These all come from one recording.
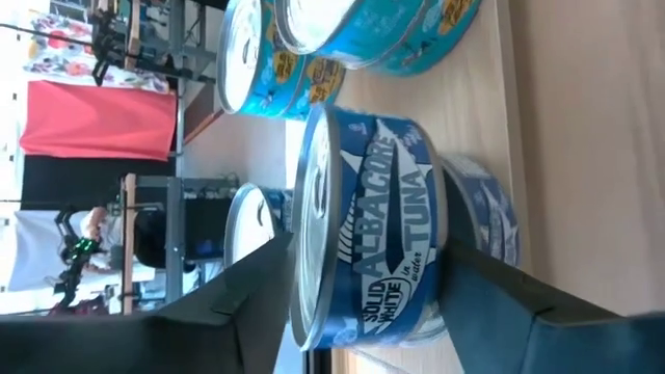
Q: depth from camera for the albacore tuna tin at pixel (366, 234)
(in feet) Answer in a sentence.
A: From the viewpoint of this photo, the albacore tuna tin at pixel (366, 234) is 0.3 ft away.
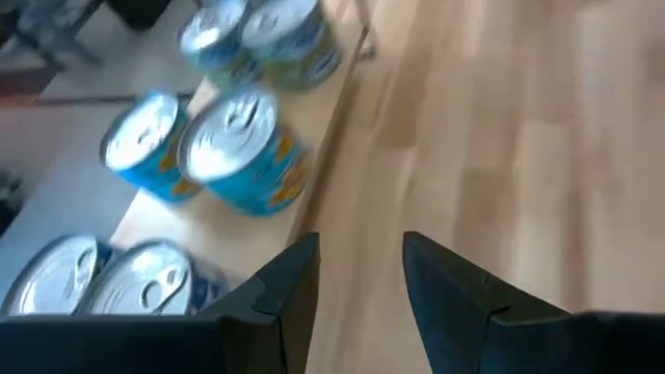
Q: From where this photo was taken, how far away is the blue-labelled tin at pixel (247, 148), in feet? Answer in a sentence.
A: The distance between the lens and the blue-labelled tin at pixel (247, 148) is 0.8 ft.
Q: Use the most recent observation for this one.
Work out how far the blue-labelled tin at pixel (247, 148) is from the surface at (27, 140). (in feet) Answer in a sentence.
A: Measured in 3D, the distance from the blue-labelled tin at pixel (247, 148) to the surface at (27, 140) is 10.9 ft.
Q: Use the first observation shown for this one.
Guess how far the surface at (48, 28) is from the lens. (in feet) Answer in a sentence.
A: The distance between the lens and the surface at (48, 28) is 10.7 ft.
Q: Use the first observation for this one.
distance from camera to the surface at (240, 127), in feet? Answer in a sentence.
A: Looking through the camera, the surface at (240, 127) is about 9.5 ft away.
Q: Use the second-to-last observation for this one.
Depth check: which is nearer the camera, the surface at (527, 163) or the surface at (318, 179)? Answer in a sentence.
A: Between the surface at (527, 163) and the surface at (318, 179), the one closer to the camera is the surface at (318, 179).
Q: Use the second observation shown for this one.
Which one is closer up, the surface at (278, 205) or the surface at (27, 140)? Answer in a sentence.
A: Weighing the surface at (278, 205) against the surface at (27, 140) for camera distance, the nearer is the surface at (278, 205).
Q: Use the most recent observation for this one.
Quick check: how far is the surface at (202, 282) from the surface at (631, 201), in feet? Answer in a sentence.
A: A straight line from the surface at (202, 282) to the surface at (631, 201) would be 0.9 ft long.
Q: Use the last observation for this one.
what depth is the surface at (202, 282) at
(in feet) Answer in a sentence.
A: The image puts the surface at (202, 282) at a depth of 0.7 ft.
